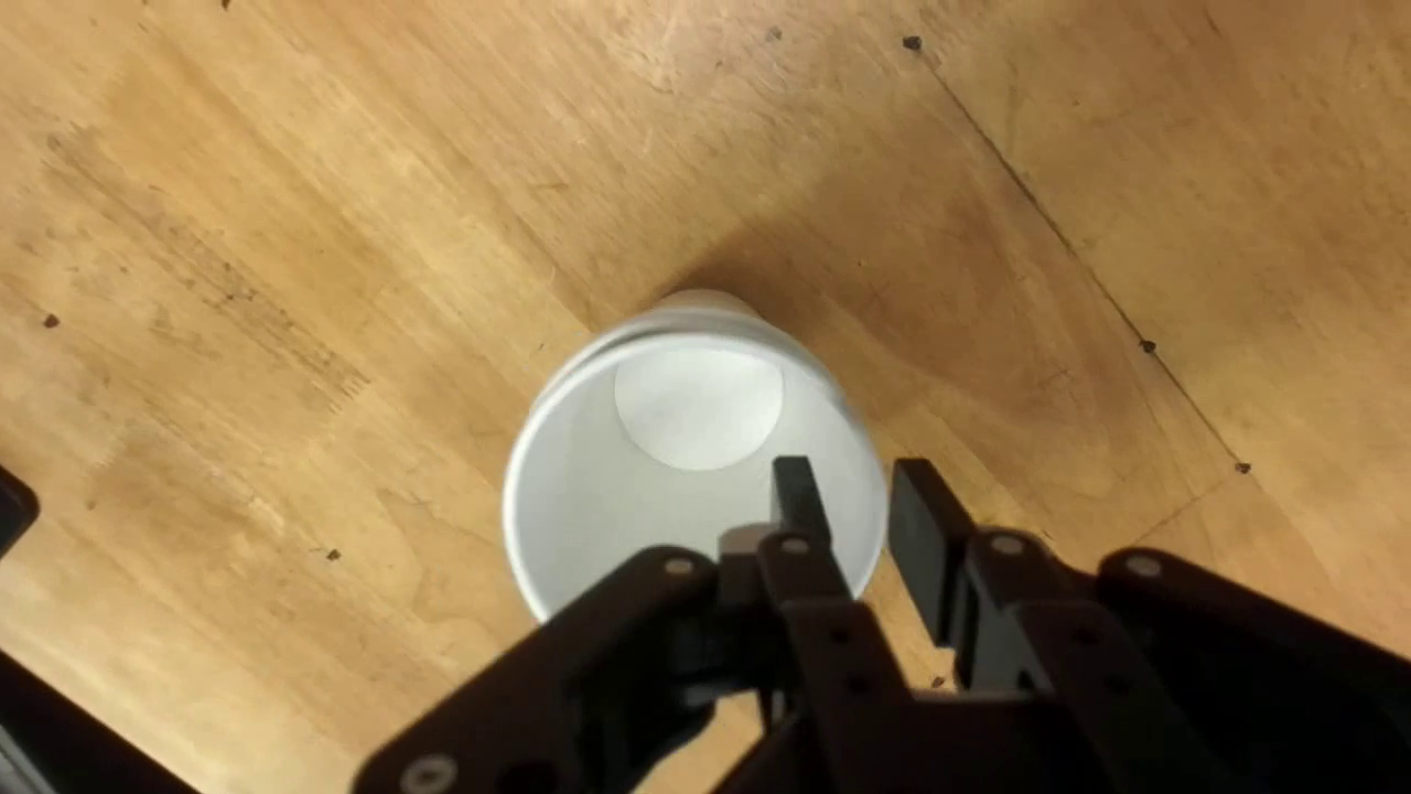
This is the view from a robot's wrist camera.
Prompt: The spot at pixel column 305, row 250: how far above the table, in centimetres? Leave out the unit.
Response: 0.0

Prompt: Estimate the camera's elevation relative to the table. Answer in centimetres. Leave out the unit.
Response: 30.4

